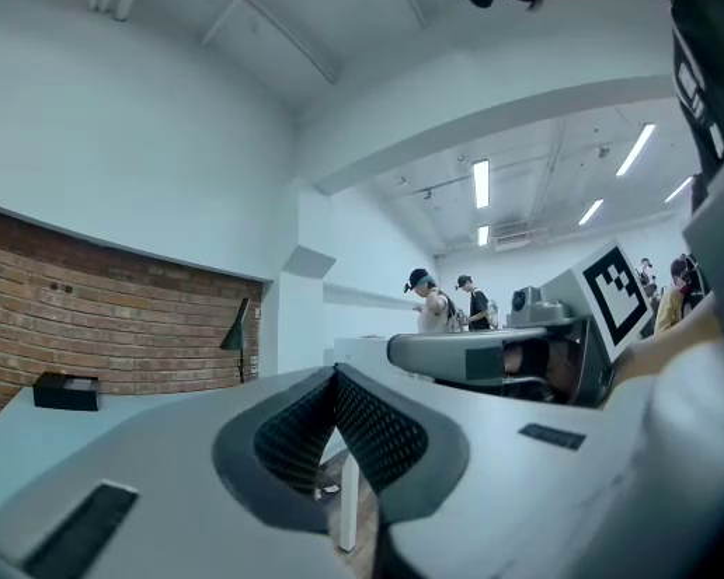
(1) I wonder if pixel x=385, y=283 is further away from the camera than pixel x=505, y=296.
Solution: No.
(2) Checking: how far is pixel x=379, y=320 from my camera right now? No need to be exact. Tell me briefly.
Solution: 283 centimeters from the camera.
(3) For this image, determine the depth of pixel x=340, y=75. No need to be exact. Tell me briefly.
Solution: It's about 129 centimeters away.
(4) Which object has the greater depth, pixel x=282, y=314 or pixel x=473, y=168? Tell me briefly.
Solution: Pixel x=473, y=168 is more distant.
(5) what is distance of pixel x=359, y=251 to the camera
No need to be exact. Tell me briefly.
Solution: Approximately 227 centimeters.
